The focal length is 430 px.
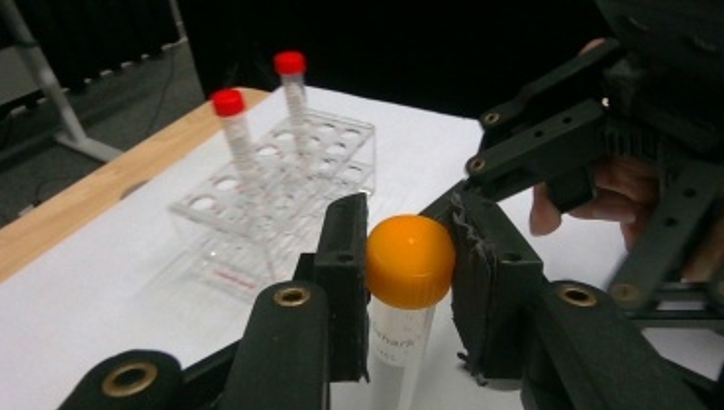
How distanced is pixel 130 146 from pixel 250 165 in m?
1.574

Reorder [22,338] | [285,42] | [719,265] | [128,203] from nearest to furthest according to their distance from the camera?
[719,265], [22,338], [128,203], [285,42]

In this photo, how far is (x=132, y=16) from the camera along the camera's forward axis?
2.164 meters

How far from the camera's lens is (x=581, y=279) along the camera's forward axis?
31.4cm

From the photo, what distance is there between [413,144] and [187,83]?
192.3 cm

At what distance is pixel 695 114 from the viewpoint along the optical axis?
125 mm

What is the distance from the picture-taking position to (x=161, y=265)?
34.1 cm

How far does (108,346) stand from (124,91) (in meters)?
2.098

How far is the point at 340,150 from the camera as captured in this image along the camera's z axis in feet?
1.116

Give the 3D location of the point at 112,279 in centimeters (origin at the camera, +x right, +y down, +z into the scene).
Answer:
(-19.4, 5.8, 33.2)

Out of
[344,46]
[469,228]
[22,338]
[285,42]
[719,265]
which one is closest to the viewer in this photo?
[469,228]

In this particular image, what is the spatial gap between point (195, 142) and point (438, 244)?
0.492 meters

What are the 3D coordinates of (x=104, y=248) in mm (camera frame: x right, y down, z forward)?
(-216, 36, 359)

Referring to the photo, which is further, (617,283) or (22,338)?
(22,338)

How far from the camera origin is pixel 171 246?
0.359 m

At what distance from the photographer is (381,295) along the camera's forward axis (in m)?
0.088

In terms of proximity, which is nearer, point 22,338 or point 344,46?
point 22,338

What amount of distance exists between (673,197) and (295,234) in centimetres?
26.1

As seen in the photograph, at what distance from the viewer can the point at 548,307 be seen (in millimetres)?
62

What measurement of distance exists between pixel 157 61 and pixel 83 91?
420 millimetres

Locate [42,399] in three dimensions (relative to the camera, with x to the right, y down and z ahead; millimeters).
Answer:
(-196, 119, 259)

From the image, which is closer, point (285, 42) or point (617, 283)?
point (617, 283)

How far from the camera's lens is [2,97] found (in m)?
1.425
